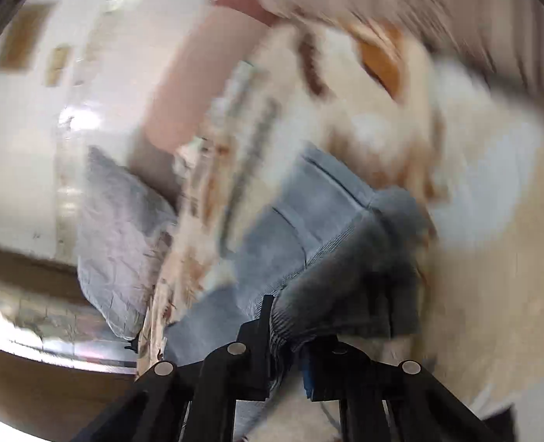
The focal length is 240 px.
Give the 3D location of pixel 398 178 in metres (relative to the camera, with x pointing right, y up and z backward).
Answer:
(0.082, 0.029, -0.138)

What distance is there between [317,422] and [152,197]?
594 millimetres

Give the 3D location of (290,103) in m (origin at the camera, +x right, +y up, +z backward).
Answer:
(0.022, 0.154, -0.283)

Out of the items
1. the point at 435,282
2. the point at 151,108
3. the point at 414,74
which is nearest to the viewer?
the point at 435,282

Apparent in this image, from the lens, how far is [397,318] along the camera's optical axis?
10.8 cm

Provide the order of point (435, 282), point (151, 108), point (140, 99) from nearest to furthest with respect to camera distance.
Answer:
point (435, 282), point (151, 108), point (140, 99)

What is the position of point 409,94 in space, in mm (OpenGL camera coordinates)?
(99, 96, -136)

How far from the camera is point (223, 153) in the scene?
427mm

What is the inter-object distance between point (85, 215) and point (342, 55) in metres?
0.73

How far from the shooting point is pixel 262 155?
310 mm

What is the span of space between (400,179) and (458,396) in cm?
14.0

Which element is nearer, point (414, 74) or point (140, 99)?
point (414, 74)

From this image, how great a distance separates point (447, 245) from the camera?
0.10 meters

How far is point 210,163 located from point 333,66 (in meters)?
0.32

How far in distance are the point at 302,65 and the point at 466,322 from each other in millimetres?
340

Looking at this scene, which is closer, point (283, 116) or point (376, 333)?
point (376, 333)

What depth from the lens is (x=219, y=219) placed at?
368 millimetres

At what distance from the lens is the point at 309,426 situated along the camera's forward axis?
0.14m

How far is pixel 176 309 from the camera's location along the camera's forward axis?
0.47 m

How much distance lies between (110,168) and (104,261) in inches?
11.11

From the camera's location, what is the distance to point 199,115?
569 millimetres

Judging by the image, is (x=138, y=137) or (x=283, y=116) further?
(x=138, y=137)

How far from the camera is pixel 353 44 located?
201 mm
